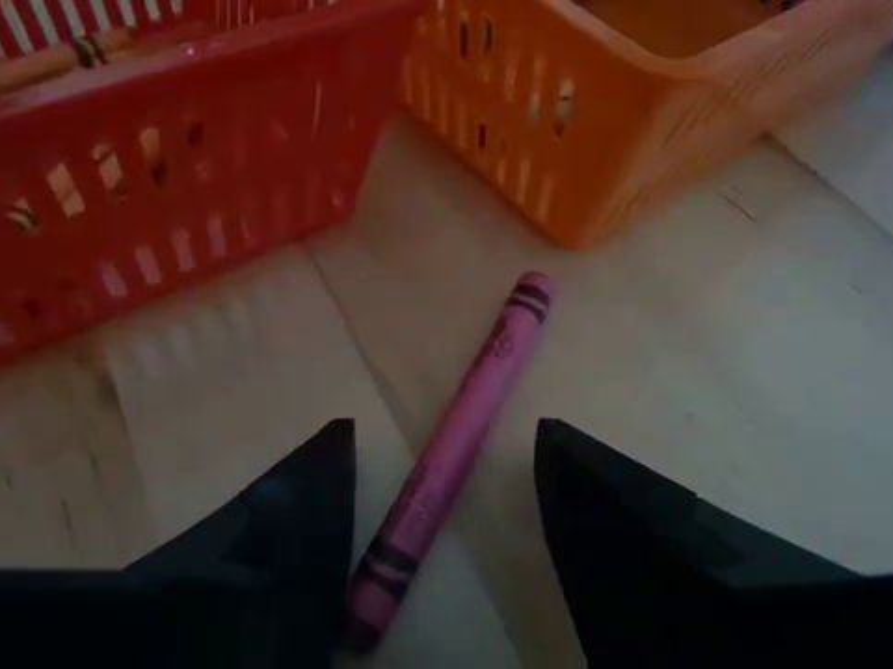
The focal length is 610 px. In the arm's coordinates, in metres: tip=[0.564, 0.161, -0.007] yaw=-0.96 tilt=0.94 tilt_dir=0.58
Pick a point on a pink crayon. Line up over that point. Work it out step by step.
Pink crayon: at (451, 456)
Spot straight below the gripper: (450, 439)
Offset right in the picture: about -0.001 m
Offset up in the picture: about -0.005 m
Picture right, in the arm's axes = (cos(yaw), sin(yaw)) = (cos(-0.96), sin(-0.96)) = (0.574, -0.819)
Picture up, in the arm's axes = (-sin(yaw), cos(yaw)) = (0.819, 0.574)
Move = offset right * picture right + offset up * picture up = -0.001 * (0.574, -0.819) + (-0.005) * (0.819, 0.574) = (-0.005, -0.002) m
Target = tip + move = (0.564, 0.161) + (-0.005, -0.002) = (0.559, 0.159) m
Distance to move = sqrt((-0.005)^2 + (-0.002)^2) = 0.005 m
Lined up before moving (within 0.02 m)? 0.005 < 0.02, so yes
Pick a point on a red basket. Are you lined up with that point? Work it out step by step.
Red basket: at (69, 186)
Spot straight below the gripper: (450, 439)
Offset right in the picture: about -0.061 m
Offset up in the picture: about 0.026 m
Picture right, in the arm's axes = (cos(yaw), sin(yaw)) = (cos(-0.96), sin(-0.96)) = (0.574, -0.819)
Picture up, in the arm's axes = (-sin(yaw), cos(yaw)) = (0.819, 0.574)
Move = offset right * picture right + offset up * picture up = -0.061 * (0.574, -0.819) + 0.026 * (0.819, 0.574) = (-0.014, 0.065) m
Target = tip + move = (0.564, 0.161) + (-0.014, 0.065) = (0.550, 0.226) m
Distance to move = sqrt((-0.014)^2 + 0.065^2) = 0.066 m
Lined up (within 0.02 m)? 0.066 >= 0.02, so no
